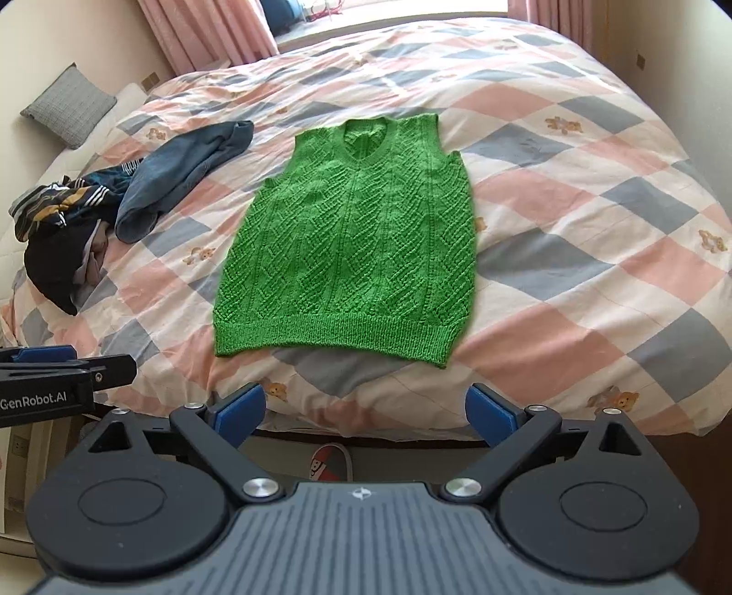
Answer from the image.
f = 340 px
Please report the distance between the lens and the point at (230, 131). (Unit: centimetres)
74.6 centimetres
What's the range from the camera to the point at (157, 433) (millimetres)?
76 millimetres
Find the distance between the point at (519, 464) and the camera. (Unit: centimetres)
6.4 centimetres
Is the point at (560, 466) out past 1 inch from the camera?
Yes
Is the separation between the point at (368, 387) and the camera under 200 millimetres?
No
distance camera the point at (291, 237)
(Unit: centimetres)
52.0 centimetres
